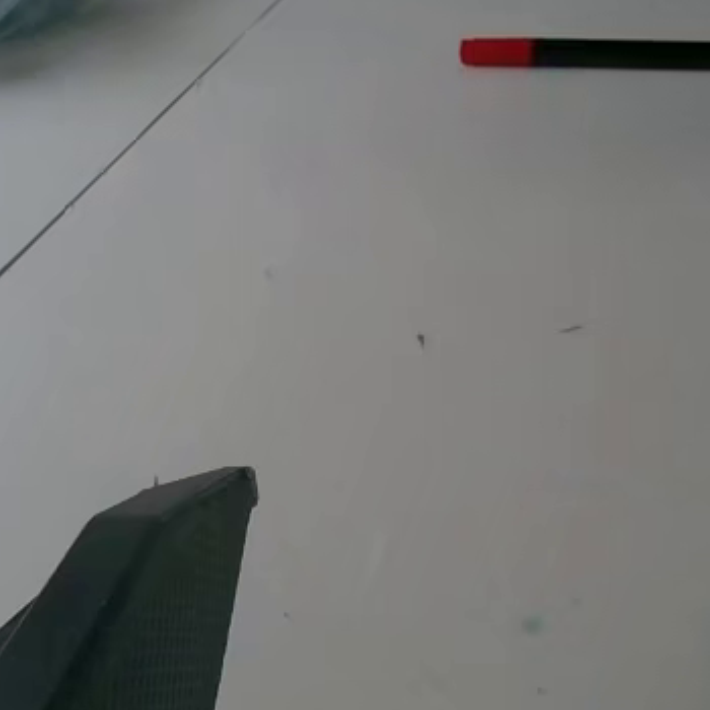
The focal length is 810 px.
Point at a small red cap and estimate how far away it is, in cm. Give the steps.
Position in the image: (491, 51)
Opposite edges: (461, 52), (532, 52)
Size in pixels = 532 − 461 = 71 px
True size ≈ 3.0 cm
Distance from the camera = focal length × true size / size in pixels = 810 × 3.0 / 71 = 34.2 cm
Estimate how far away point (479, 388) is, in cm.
20.5
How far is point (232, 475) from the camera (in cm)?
9.5
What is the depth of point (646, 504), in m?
0.177
